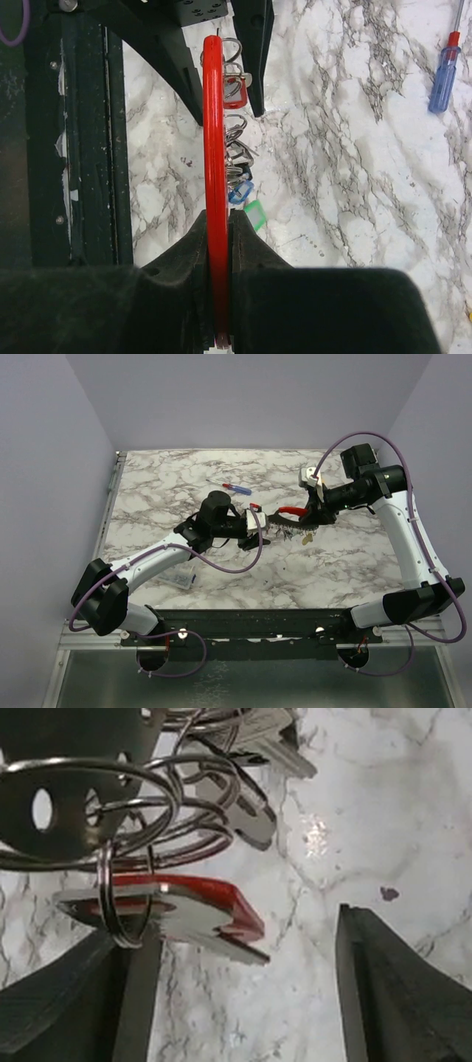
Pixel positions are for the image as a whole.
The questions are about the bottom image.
Please identify which of pixel (66,1029) and pixel (130,1014) is nearest the camera.
[A] pixel (130,1014) [B] pixel (66,1029)
[B]

How far is pixel (319,1059) away from pixel (149,1012)?
[A] 20 cm [B] 43 cm
[A]

What's the depth of pixel (263,988) in this frame?
[A] 34 cm [B] 68 cm
[A]

In terms of depth, which comes first from the camera: pixel (149,1012) or pixel (319,1059)?
[A] pixel (149,1012) [B] pixel (319,1059)
[A]

Could you work out the distance between pixel (130,1014) and pixel (251,1056)?
[A] 6 cm [B] 9 cm [C] 14 cm [D] 22 cm
[D]

For this image, determine the depth of pixel (251,1056).
[A] 33 cm [B] 67 cm [C] 17 cm
[A]

